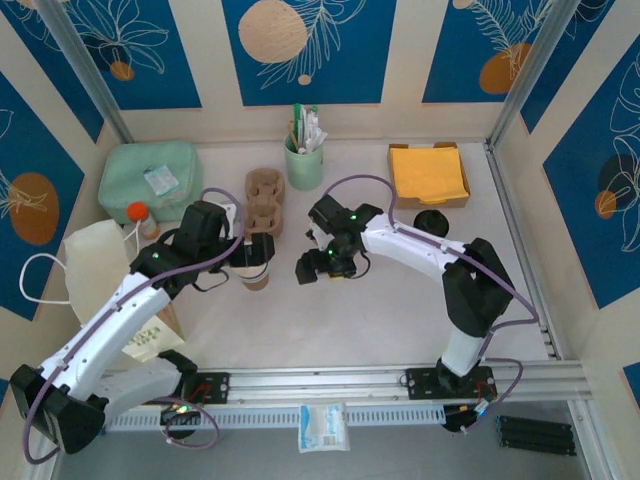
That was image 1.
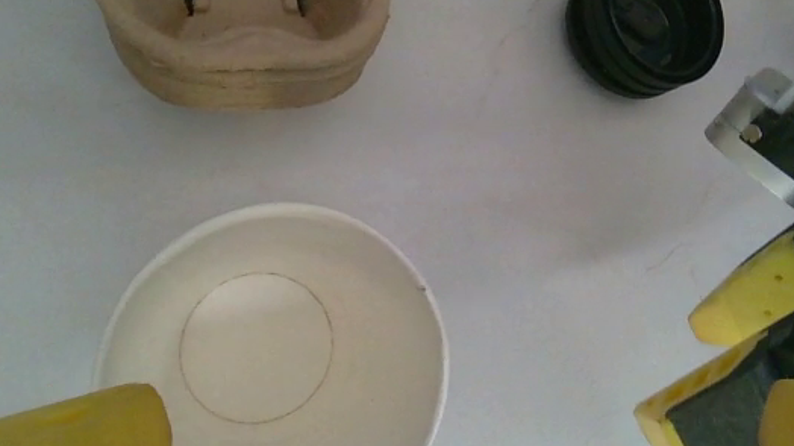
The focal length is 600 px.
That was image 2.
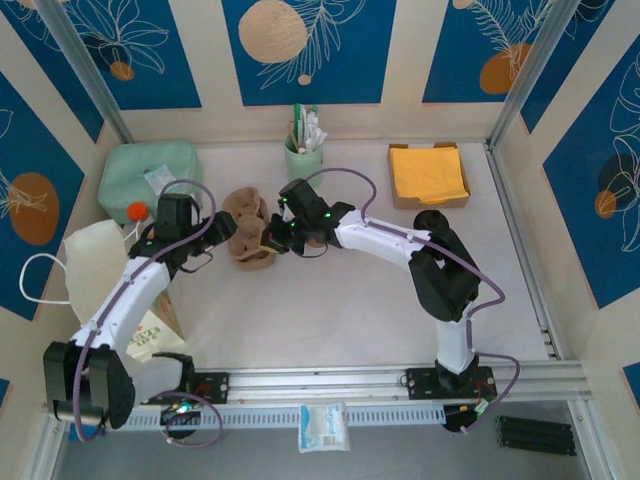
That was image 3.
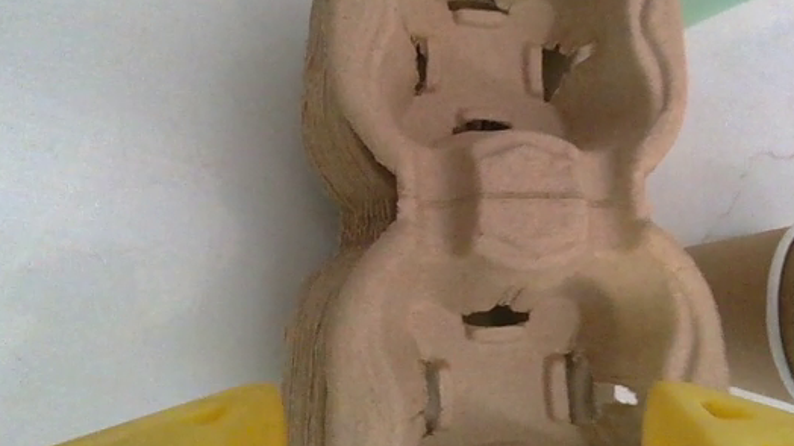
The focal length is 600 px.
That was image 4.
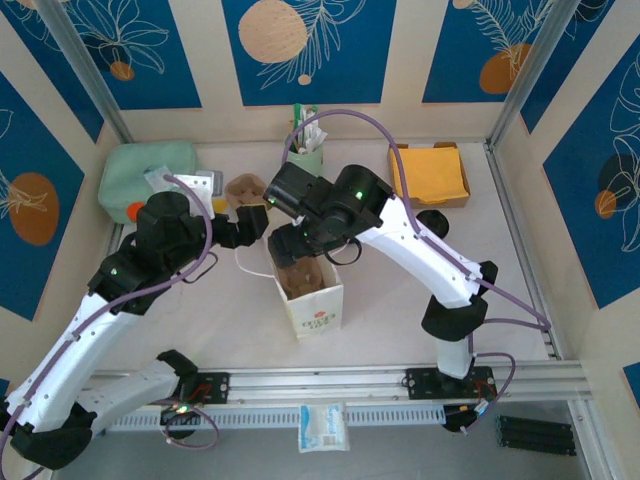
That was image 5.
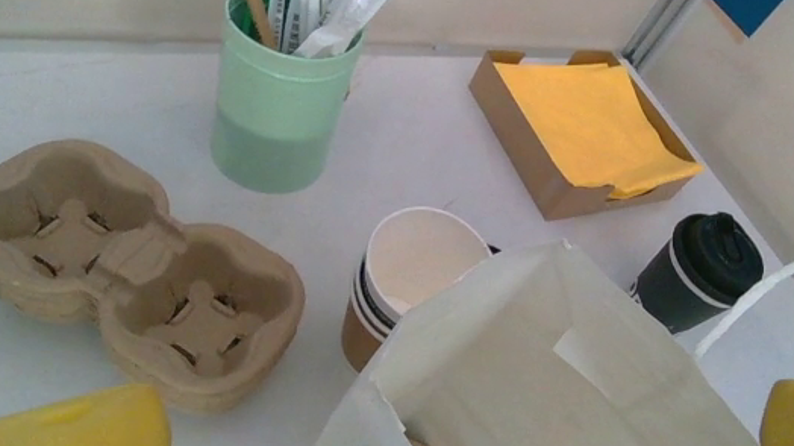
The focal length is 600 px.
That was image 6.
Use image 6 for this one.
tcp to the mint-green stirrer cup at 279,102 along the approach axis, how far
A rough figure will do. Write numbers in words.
thirty-seven centimetres

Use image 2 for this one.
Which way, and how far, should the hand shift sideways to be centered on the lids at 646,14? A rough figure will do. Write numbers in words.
right by eleven centimetres

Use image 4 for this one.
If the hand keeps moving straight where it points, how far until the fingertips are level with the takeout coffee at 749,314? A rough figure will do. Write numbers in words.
fourteen centimetres

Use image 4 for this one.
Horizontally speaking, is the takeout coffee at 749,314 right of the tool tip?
yes

